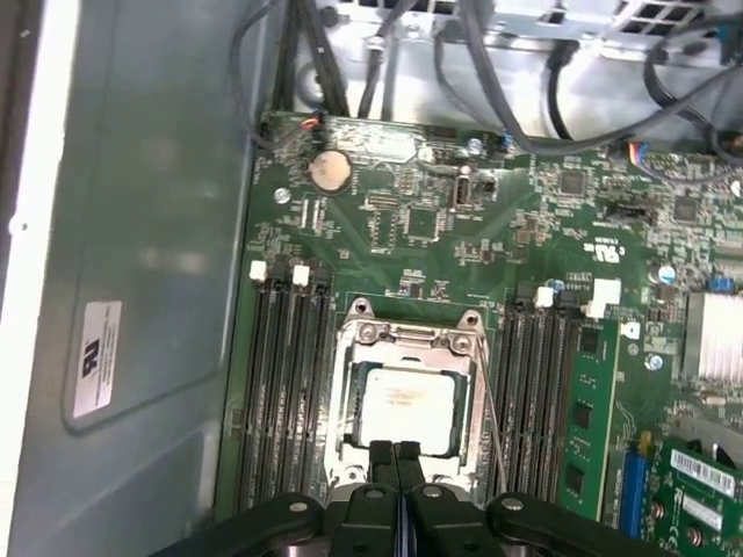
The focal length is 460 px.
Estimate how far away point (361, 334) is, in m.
0.226
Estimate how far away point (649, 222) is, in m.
0.232
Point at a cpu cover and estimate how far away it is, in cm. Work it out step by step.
Position in the image: (412, 339)
Endpoints: (332, 390), (484, 404)
Size in pixels = √((484 − 332)² + (404 − 390)²) = 153 px
Real size ≈ 7.6 cm
Distance from the camera = focal length × real size ÷ size in pixels = 460 × 7.6 ÷ 153 = 22.8 cm
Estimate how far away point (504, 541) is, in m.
0.103
